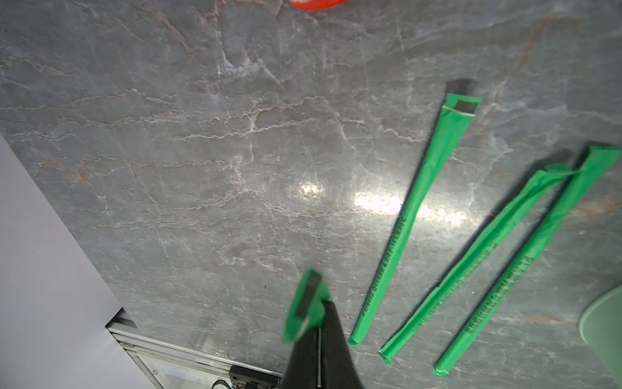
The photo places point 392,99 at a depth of 110 millimeters.
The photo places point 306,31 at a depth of 103 millimeters.
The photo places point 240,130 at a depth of 135 millimeters.
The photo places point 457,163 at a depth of 121 millimeters.
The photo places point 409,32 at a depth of 96 millimeters.
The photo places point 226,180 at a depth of 157 millimeters.
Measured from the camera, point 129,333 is 362 millimeters away.
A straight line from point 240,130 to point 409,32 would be 100 millimeters long.
